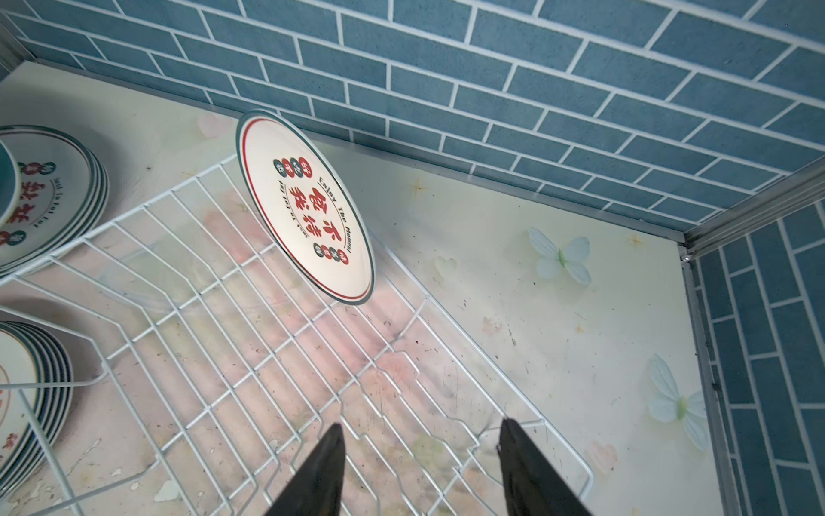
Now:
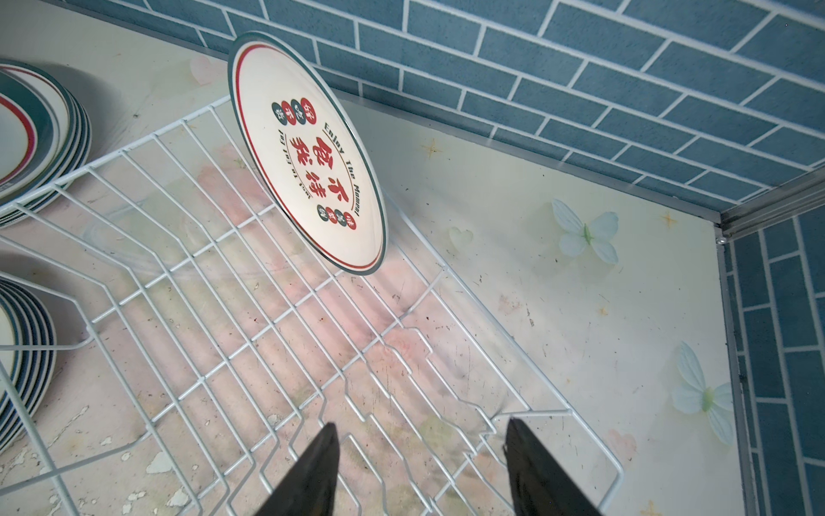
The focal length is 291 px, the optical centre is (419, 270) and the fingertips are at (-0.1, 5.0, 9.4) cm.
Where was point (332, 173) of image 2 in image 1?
[327, 217]
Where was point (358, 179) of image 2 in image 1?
[349, 222]
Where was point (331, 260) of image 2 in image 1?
[326, 292]
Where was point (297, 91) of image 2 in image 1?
[295, 152]
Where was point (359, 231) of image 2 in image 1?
[351, 266]
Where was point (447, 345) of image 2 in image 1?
[436, 366]
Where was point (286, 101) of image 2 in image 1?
[286, 159]
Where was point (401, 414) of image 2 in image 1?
[394, 434]
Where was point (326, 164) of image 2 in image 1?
[321, 209]
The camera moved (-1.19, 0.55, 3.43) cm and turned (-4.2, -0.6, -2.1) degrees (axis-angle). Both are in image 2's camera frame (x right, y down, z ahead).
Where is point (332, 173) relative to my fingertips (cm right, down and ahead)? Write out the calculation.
Same point in image 1: (327, 217)
Lens distortion: small, but non-square pixels can throw off triangulation
Estimated depth ≈ 26.4 cm
Right of the camera ≈ -7.9 cm
Down from the camera ≈ -8.2 cm
Offset = (right, down, depth) − fingertips = (-7.9, -8.2, 26.4) − (-0.1, 5.0, 9.4) = (-7.8, -13.2, 17.0) cm
Between the fingers? no
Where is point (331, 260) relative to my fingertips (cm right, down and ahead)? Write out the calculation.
Same point in image 1: (326, 292)
Lens distortion: small
Without the rotation = (326, 292) rotated by (4.2, 0.6, 2.1) degrees = (329, 267)
Parallax in y = 267 − 260 = 7 px, too small to triangulate
Estimated depth ≈ 33.2 cm
Right of the camera = (x − centre x) × depth / focal length = (331 − 419) × 33.2 / 291 = -10.0 cm
Down from the camera = (y − centre y) × depth / focal length = (260 − 270) × 33.2 / 291 = -1.1 cm
Offset = (right, down, depth) − fingertips = (-10.0, -1.1, 33.2) − (-0.1, 5.0, 9.4) = (-9.9, -6.1, 23.8) cm
Between the fingers? no
